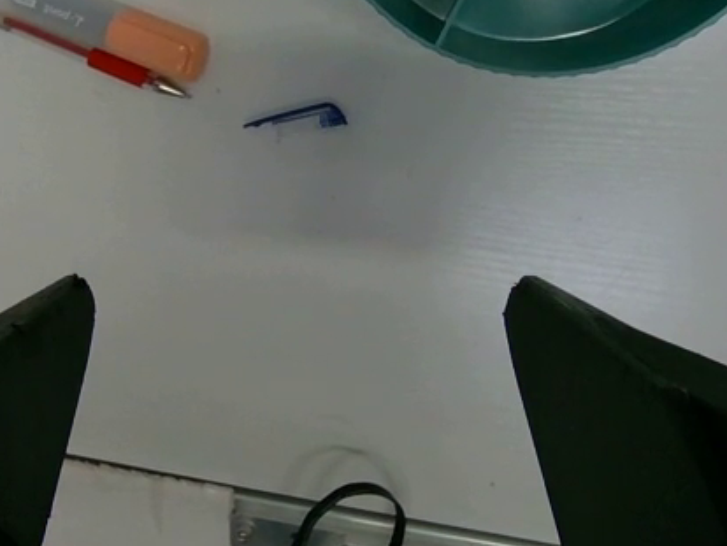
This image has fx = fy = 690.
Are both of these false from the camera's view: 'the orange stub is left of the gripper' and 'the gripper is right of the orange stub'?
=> no
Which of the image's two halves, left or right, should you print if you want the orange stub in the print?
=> left
